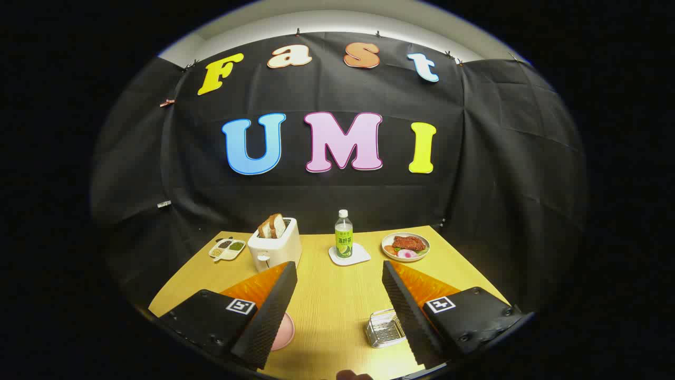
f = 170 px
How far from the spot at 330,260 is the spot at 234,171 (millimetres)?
approx. 650 mm
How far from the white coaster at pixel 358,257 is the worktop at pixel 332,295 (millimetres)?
approx. 210 mm
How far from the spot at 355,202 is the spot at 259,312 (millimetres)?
approx. 757 mm
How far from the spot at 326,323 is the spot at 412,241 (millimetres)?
approx. 462 mm
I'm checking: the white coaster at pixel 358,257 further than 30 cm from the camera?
yes
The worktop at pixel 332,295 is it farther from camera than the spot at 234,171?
no
